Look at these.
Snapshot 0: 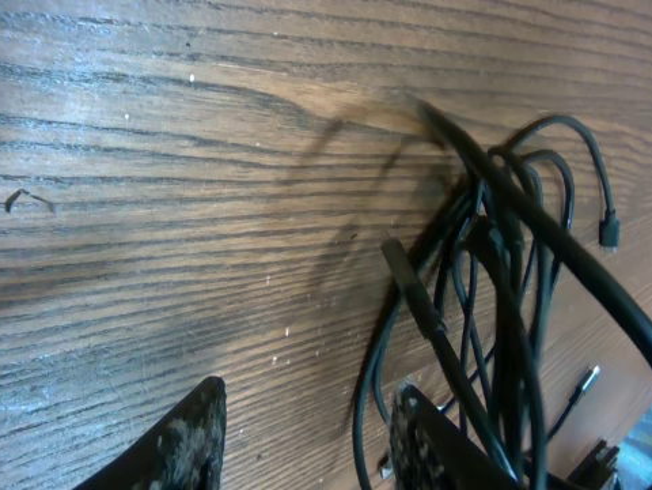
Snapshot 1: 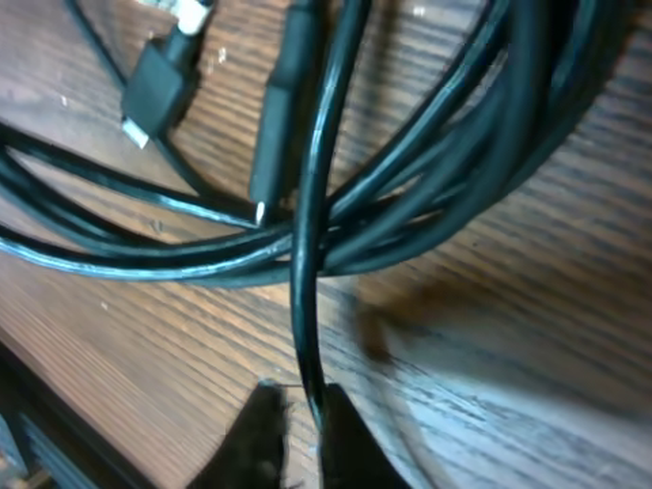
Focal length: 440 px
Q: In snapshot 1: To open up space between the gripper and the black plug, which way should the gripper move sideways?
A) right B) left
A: A
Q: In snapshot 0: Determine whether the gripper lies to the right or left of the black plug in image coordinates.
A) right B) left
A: B
